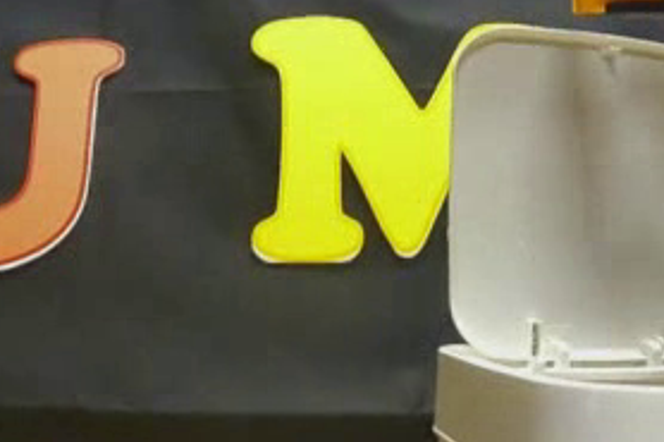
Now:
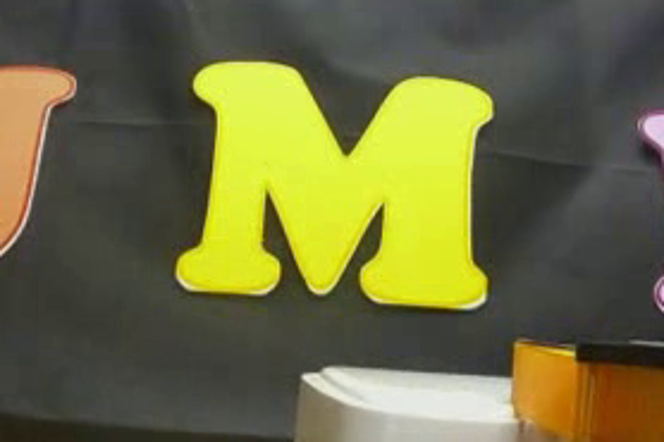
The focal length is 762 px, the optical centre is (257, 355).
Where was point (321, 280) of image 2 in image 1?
[407, 242]
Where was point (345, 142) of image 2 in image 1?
[418, 94]
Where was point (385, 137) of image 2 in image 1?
[460, 87]
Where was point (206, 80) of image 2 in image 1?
[265, 39]
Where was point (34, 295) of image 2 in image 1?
[102, 279]
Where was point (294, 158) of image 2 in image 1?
[367, 115]
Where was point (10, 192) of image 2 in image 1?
[66, 171]
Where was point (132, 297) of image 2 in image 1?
[208, 274]
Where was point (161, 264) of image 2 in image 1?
[235, 236]
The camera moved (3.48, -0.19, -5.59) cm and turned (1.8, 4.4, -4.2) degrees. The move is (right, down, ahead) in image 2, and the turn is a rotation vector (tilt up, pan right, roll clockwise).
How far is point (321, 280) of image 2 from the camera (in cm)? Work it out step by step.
Match in image 1: (407, 242)
Lens distortion: too large to triangulate
Estimated depth ≈ 80.3 cm
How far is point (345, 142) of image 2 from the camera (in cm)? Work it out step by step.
Match in image 1: (418, 94)
Lens distortion: too large to triangulate
Estimated depth ≈ 81.2 cm
